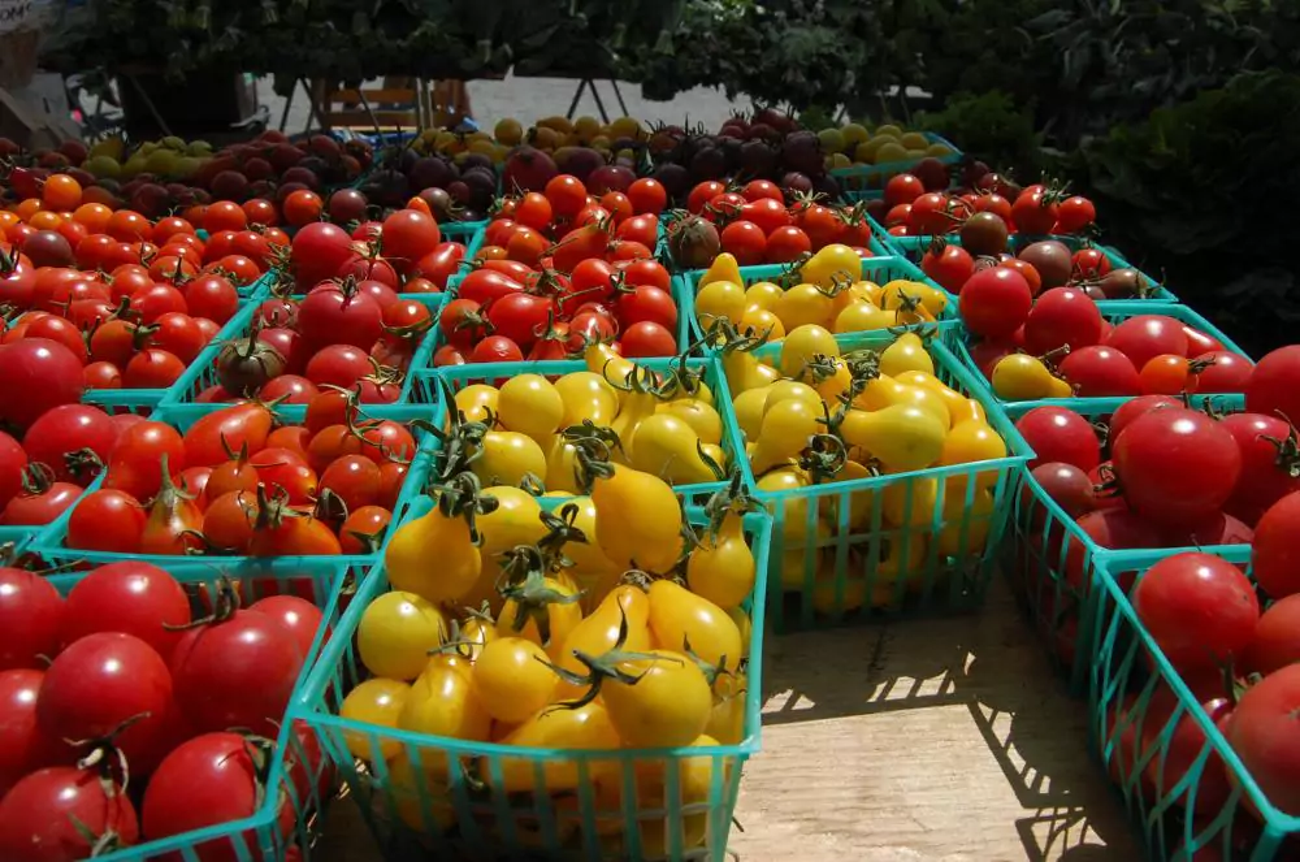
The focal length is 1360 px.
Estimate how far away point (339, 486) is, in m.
0.453
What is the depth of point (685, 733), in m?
0.332
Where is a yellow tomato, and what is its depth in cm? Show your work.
Position in the image: (562, 739)
Endpoints: (484, 774), (612, 724)
Size in pixels = √((612 − 484)² + (774 − 724)²) = 137 px
Real size ≈ 3.5 cm
Distance from the camera = focal length × real size ÷ size in pixels = 1360 × 3.5 ÷ 137 = 34.7 cm
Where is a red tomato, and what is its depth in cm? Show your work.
Position in the image: (107, 693)
Endpoints: (40, 687), (170, 698)
Size in pixels = √((170 − 40)² + (698 − 687)²) = 130 px
Real size ≈ 3.4 cm
Distance from the camera = focal length × real size ÷ size in pixels = 1360 × 3.4 ÷ 130 = 35.6 cm
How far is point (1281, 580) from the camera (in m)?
0.387
